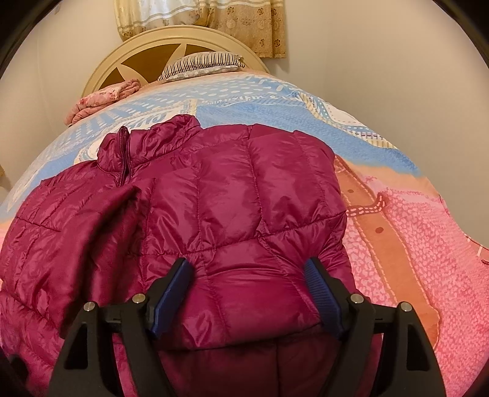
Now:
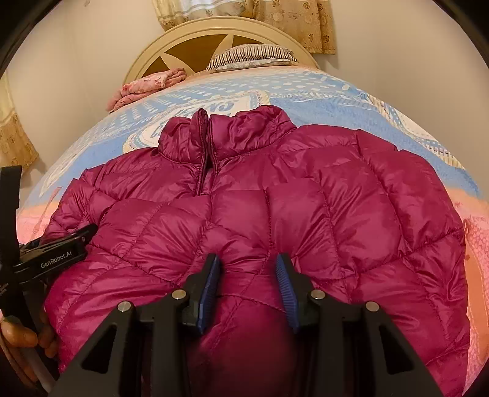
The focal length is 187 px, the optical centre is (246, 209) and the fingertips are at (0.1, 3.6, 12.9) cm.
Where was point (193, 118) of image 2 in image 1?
[117, 135]
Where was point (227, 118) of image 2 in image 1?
[142, 132]
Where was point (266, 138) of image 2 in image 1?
[174, 143]
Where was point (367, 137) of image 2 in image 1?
[261, 129]
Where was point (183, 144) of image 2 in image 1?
[111, 157]
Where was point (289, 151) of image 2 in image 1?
[188, 151]
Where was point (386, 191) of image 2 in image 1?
[255, 175]
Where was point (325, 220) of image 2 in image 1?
[193, 202]
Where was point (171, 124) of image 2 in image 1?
[106, 140]
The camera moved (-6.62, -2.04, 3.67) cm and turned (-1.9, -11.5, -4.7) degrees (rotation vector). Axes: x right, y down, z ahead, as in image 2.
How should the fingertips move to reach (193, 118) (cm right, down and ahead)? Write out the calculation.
Match in image 1: (117, 135)
Lens distortion: too large to triangulate
Depth by eye ≈ 19.0 cm
Right of the camera ≈ -6.1 cm
Down from the camera ≈ -10.4 cm
Offset = (right, down, depth) - fingertips = (-6.1, -10.4, 19.0) - (0.1, 3.6, 12.9) = (-6.2, -14.0, 6.1) cm
Between the fingers? no
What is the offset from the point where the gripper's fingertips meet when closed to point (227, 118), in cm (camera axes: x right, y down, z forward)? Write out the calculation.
Match in image 1: (142, 132)
Lens distortion: too large to triangulate
Depth by eye ≈ 19.9 cm
Right of the camera ≈ -2.3 cm
Down from the camera ≈ -10.6 cm
Offset = (right, down, depth) - fingertips = (-2.3, -10.6, 19.9) - (0.1, 3.6, 12.9) = (-2.4, -14.2, 7.0) cm
Between the fingers? no
